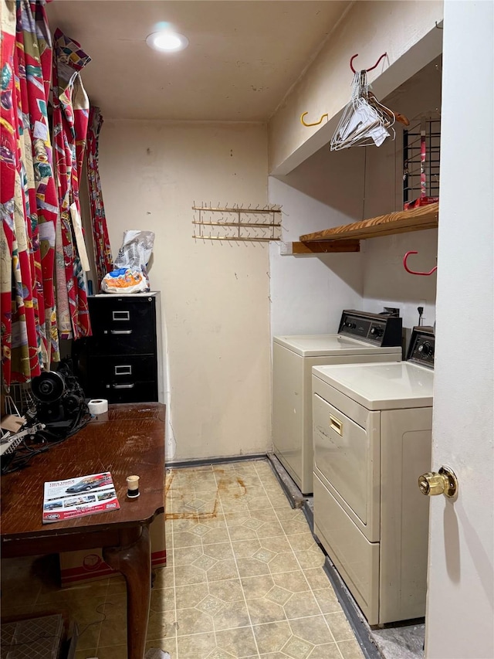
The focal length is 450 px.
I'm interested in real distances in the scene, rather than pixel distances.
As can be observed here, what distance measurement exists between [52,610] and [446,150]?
2.12 m

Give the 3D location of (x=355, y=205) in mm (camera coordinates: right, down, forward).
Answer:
(847, -965, 3531)

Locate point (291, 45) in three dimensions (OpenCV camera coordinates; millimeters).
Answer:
(213, -1358, 2166)

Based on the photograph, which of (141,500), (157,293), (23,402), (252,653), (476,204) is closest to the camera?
(476,204)

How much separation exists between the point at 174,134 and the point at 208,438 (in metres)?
2.29

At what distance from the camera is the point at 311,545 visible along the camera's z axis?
2.46 meters

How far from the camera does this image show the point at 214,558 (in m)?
2.35

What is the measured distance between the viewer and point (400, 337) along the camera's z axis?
2.87 meters

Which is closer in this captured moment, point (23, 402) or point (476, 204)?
point (476, 204)

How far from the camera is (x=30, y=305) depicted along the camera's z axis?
4.75ft

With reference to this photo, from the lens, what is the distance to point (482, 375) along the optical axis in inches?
33.2

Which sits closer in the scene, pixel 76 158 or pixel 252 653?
pixel 252 653

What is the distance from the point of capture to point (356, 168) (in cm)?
347

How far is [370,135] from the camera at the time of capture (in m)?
1.77

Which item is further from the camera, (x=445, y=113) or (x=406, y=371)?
(x=406, y=371)

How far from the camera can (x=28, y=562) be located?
2.30 metres

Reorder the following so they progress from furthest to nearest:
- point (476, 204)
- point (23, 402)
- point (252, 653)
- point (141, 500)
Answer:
1. point (23, 402)
2. point (252, 653)
3. point (141, 500)
4. point (476, 204)

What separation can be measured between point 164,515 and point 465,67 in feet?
7.98

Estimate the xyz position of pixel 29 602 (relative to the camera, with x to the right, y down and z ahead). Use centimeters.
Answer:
(-97, 122, 202)

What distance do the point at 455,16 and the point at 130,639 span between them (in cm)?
179

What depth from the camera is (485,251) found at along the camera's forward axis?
83 cm

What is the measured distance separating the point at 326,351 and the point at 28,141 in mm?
1916

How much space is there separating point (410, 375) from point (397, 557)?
814 mm
